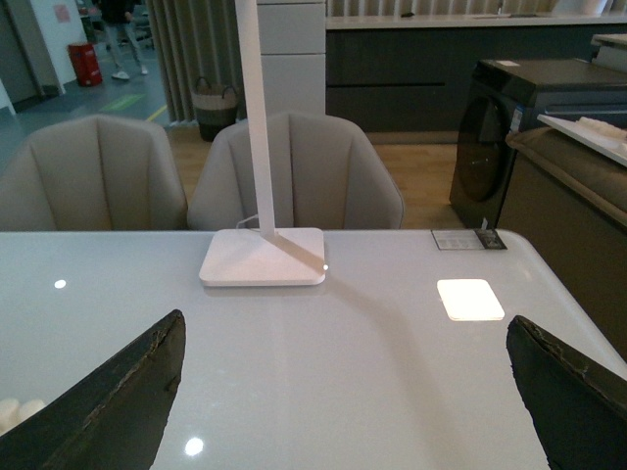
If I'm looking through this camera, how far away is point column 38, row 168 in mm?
943
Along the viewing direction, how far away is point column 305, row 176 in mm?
986
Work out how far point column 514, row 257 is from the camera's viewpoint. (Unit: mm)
755
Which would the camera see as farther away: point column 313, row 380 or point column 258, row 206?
point column 258, row 206
